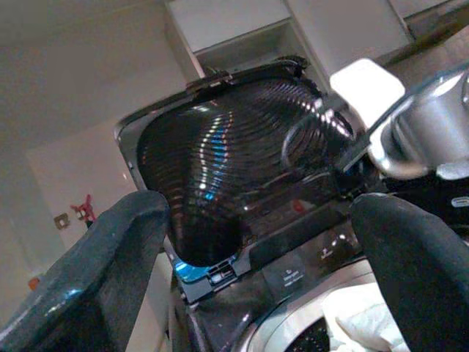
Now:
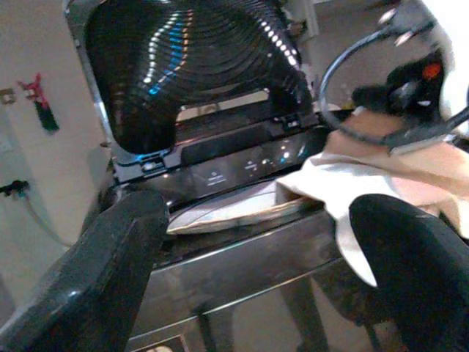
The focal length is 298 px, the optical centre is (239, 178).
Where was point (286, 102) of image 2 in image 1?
[347, 176]
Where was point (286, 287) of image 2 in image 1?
out of view
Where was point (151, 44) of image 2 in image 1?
[200, 150]
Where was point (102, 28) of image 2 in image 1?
[151, 147]
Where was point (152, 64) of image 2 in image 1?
[205, 169]
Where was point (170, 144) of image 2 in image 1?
[237, 248]
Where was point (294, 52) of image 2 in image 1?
[342, 124]
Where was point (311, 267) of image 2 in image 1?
out of view
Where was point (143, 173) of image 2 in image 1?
[213, 287]
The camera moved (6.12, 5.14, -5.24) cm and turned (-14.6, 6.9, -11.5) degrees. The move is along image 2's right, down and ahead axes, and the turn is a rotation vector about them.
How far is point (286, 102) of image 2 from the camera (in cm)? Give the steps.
In image 1: (347, 176)
Lens distortion: small
Corrected for the turn = (347, 176) rotated by (14.6, -6.9, 11.5) degrees = (316, 118)
Disparity in x = 316 - 286 = 30 px
Pixels from centre = 316 - 239 = 77 px
Depth = (focal length * move right - pixels from centre * move ahead) / disparity = (298 * 6.12 - 77 * (-5.24)) / 30 = (1823.76 - (-403.48)) / 30 = 2227.24 / 30 = 74.2 cm
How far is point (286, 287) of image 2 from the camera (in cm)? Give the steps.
In image 1: out of view, so can't triangulate
Depth: about 29.0 cm
